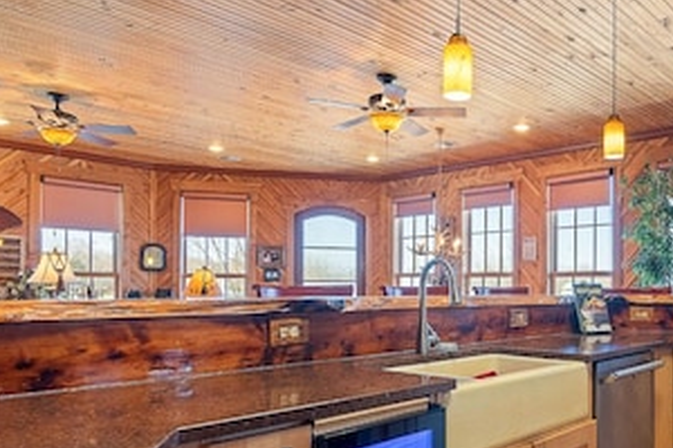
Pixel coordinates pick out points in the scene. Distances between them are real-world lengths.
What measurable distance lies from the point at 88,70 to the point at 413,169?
4.37 m

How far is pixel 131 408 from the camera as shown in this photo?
150 cm

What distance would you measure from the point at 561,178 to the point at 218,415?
624cm

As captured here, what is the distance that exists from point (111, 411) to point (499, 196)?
6.71 meters

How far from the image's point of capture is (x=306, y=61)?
4837 mm

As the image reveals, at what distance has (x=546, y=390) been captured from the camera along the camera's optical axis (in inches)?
77.8

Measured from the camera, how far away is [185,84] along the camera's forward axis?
5.59m

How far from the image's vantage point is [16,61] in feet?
17.4

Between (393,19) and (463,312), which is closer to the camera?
(463,312)

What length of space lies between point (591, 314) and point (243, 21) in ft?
8.98

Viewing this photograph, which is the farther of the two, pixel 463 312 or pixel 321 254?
pixel 321 254

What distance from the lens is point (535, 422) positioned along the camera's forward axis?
1.93m

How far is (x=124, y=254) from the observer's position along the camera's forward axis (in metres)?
8.61

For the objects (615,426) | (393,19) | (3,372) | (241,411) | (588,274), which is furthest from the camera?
(588,274)

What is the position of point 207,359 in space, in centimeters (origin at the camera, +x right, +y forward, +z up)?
(-36, 198, -41)

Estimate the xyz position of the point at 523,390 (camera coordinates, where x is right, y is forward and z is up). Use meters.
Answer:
(0.60, 1.90, -0.54)

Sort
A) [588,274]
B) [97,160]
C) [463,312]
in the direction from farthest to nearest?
[97,160], [588,274], [463,312]

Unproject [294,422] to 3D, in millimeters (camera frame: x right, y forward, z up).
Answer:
(-82, 1406, -439)

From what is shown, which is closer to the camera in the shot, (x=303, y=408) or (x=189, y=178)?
(x=303, y=408)

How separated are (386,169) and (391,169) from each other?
0.06m

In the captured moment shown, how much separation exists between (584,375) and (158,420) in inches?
58.6

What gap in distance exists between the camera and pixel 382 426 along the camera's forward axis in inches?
59.8

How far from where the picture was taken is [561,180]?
6.86 meters
